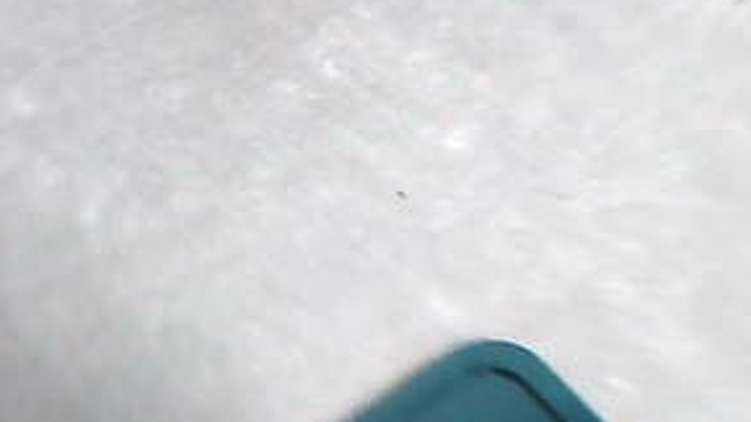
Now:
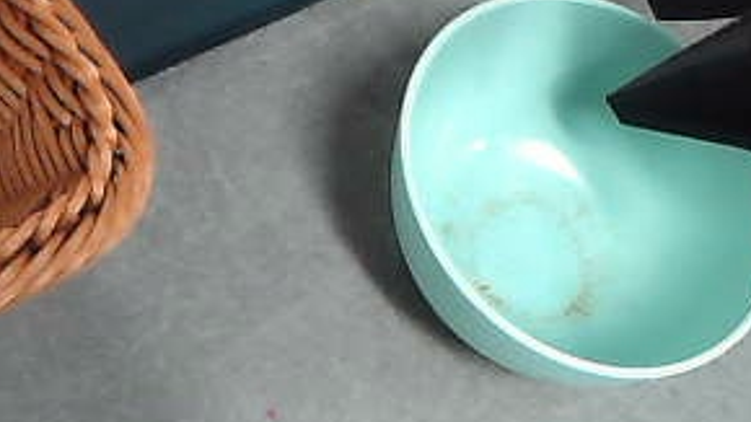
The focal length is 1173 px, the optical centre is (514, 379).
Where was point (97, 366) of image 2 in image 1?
out of view
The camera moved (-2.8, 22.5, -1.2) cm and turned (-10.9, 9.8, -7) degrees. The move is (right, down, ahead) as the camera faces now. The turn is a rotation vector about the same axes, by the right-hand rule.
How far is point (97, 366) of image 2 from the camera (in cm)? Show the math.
Match in image 1: out of view, so can't triangulate
Estimated depth ≈ 31.5 cm
